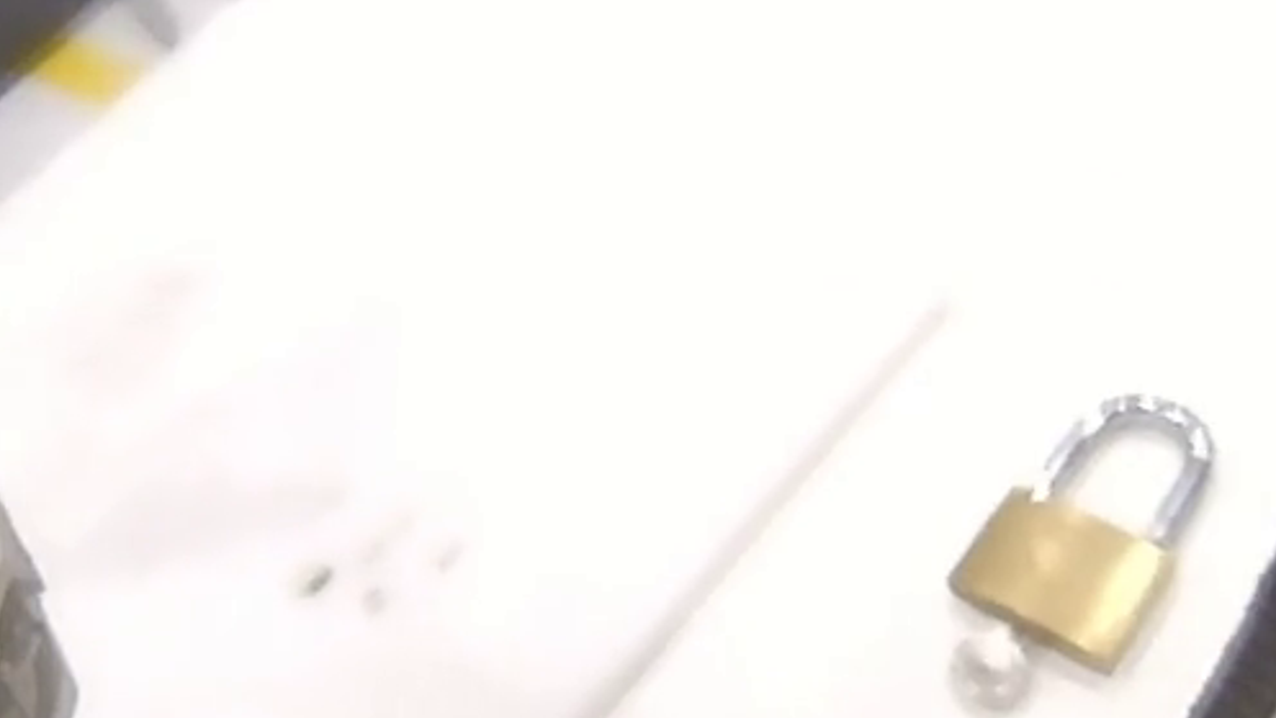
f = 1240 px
the brass padlock measured width: 1.8 inches
distance from camera to the brass padlock: 12.2 inches
